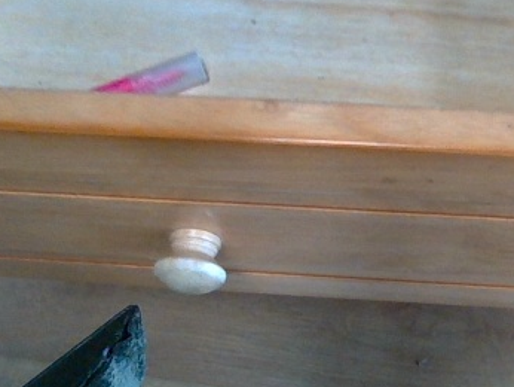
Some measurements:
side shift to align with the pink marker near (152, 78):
9.2 cm to the left
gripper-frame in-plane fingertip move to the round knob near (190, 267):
5.4 cm to the left, 5.3 cm down
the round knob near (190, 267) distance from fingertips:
11.3 cm
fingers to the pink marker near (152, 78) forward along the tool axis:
19.4 cm
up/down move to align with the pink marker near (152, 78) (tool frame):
2.5 cm down
